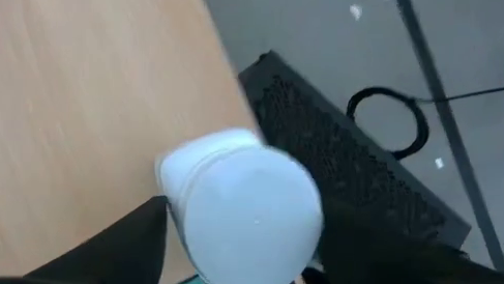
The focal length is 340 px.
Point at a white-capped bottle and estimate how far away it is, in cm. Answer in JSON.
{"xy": [241, 211], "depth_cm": 9.2}
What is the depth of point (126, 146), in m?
0.164
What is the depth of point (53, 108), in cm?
15.7
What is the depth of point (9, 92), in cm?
15.3
